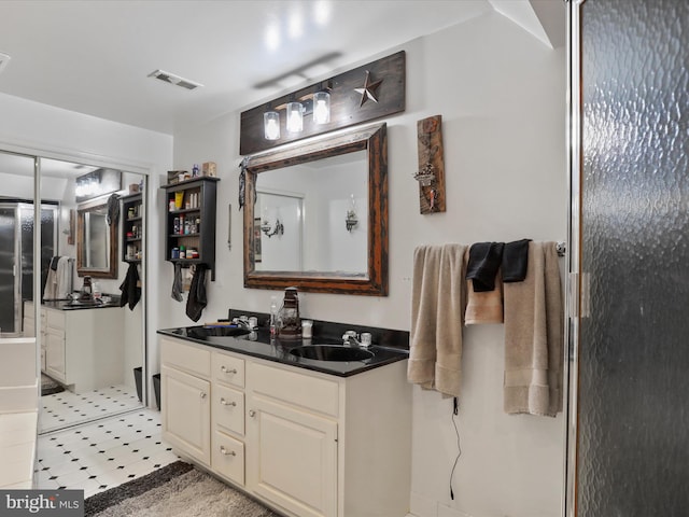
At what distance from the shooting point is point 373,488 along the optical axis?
6.46ft

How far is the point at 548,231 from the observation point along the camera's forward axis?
1791mm

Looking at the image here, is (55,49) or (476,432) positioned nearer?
(476,432)

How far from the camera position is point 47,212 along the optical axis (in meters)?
3.19

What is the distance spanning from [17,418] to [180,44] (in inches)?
78.7

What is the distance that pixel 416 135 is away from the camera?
7.21 feet

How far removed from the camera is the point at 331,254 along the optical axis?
8.30 ft

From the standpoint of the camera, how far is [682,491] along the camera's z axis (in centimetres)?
60

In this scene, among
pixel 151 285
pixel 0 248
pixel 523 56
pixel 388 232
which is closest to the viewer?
pixel 523 56

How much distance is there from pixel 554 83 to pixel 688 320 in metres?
1.48

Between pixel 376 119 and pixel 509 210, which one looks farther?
pixel 376 119

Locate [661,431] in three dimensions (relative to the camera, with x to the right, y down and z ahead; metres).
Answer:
(0.47, 0.25, 0.64)

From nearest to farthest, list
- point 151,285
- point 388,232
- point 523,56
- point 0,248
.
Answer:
1. point 523,56
2. point 388,232
3. point 0,248
4. point 151,285

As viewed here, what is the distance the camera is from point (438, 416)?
6.90ft

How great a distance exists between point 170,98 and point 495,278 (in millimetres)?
2520

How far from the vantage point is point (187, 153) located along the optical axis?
3648mm

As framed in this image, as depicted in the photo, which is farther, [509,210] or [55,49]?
[55,49]

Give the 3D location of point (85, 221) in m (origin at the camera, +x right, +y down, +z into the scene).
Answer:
(-2.03, -0.29, 3.40)

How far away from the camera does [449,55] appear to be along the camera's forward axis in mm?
2096

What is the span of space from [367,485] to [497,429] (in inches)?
24.8

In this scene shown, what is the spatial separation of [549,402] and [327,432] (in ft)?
2.96

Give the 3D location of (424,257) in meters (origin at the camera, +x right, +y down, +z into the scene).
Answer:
(0.37, 0.00, 2.03)

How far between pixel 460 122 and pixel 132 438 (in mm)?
2998
